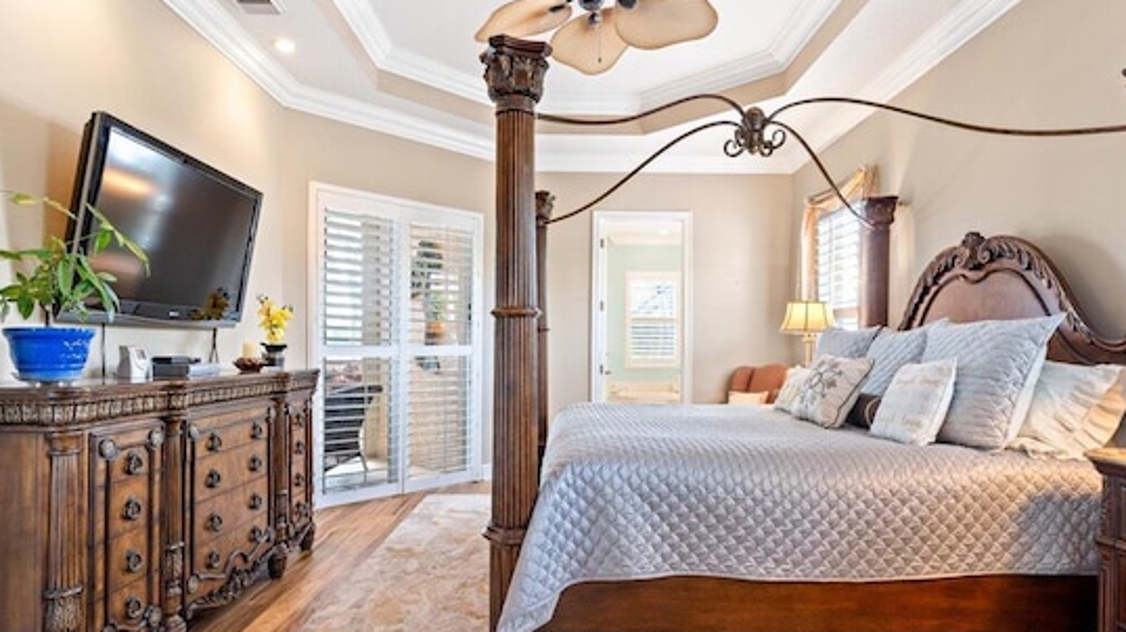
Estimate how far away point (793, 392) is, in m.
3.391
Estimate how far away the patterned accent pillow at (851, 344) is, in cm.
348.9
